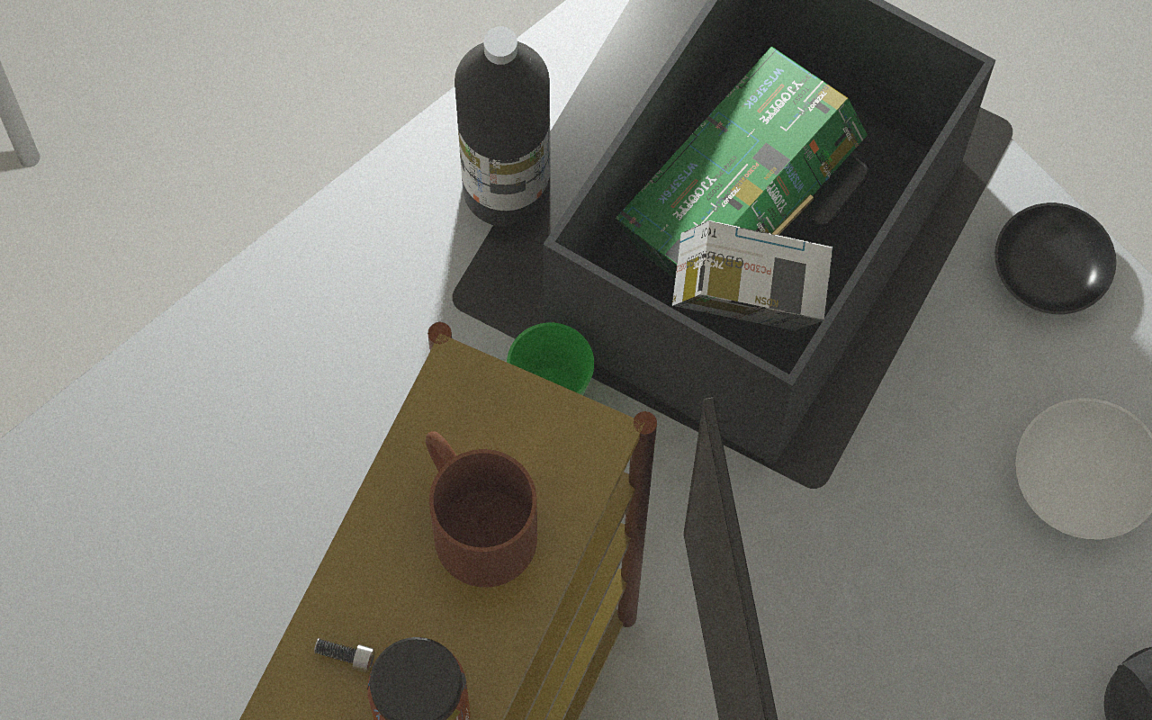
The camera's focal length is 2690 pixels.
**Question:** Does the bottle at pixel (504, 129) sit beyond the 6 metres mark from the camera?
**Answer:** No.

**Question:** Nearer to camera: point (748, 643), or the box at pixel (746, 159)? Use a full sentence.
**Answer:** When point (748, 643) and the box at pixel (746, 159) are compared by distance to the camera, the closer is point (748, 643).

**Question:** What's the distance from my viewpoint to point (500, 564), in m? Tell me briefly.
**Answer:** From the lens, point (500, 564) is about 1.93 metres away.

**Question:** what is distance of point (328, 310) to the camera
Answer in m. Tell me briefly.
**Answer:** The camera sees point (328, 310) at a depth of 2.64 metres.

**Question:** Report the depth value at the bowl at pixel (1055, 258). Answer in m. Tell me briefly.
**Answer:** The bowl at pixel (1055, 258) sits 2.67 metres from the camera.

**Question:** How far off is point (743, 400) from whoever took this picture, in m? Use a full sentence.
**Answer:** The estimated depth of point (743, 400) from the camera is 2.48 metres.

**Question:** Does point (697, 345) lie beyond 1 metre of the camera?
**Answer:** Yes.

